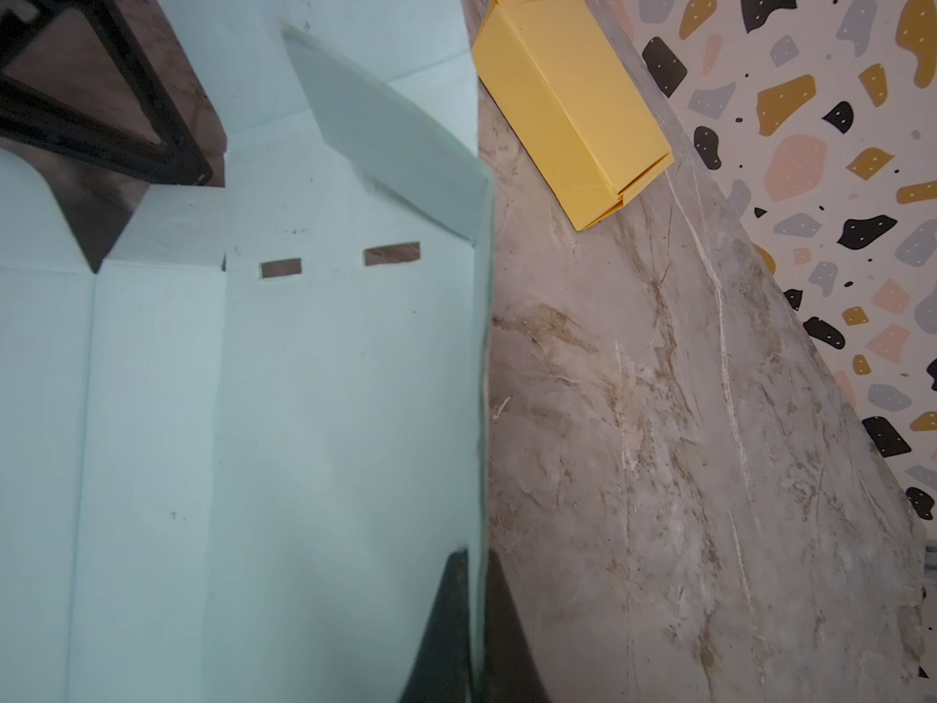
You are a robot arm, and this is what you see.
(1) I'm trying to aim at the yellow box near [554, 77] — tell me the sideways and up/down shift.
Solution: right: 0.060 m, then up: 0.120 m
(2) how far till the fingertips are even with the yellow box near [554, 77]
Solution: 0.259 m
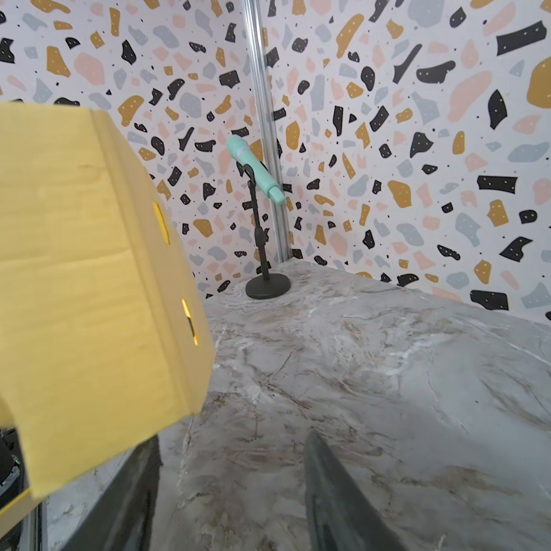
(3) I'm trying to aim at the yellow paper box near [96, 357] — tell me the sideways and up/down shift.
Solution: left: 0.036 m, then up: 0.029 m
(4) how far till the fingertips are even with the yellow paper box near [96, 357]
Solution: 0.005 m
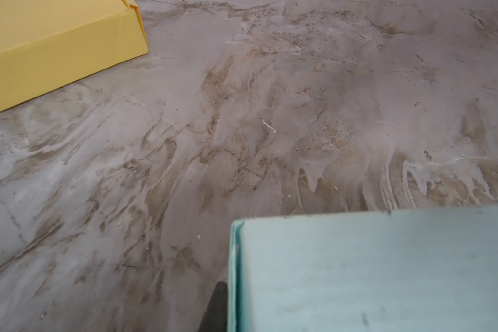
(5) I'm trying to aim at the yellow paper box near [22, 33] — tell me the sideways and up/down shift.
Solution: left: 0.171 m, then up: 0.099 m
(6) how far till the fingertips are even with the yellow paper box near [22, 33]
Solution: 0.149 m
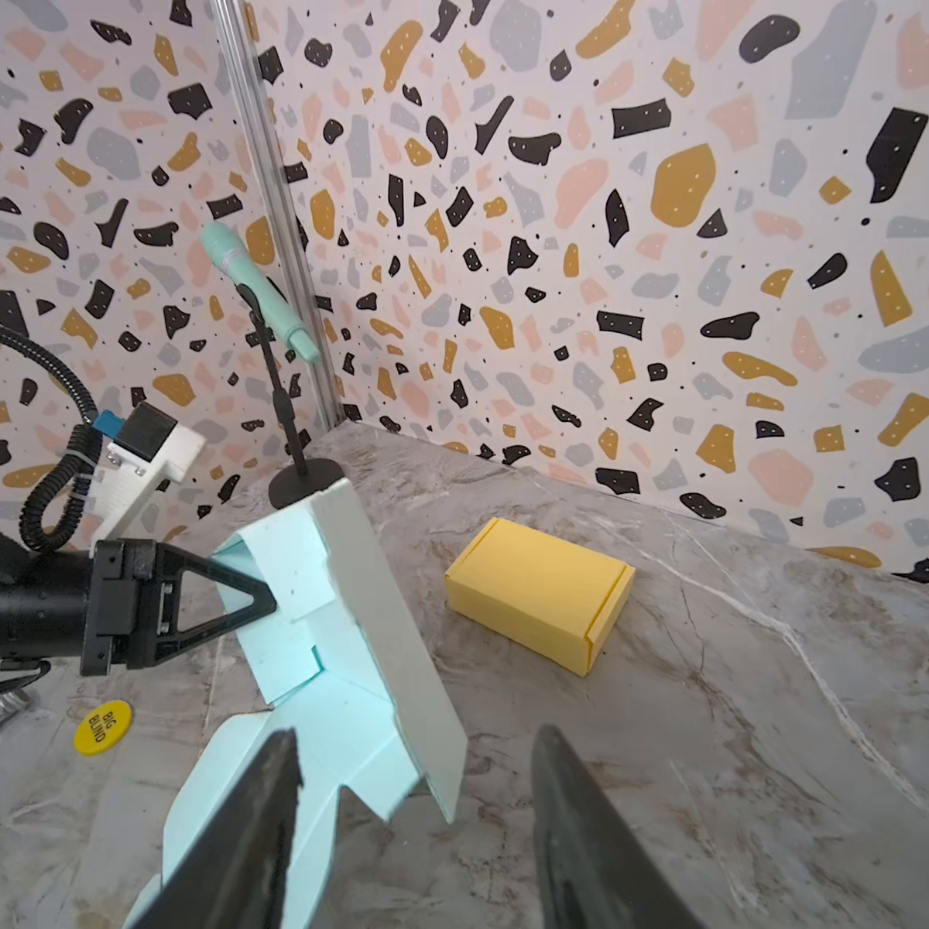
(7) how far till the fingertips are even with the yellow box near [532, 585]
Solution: 0.330 m
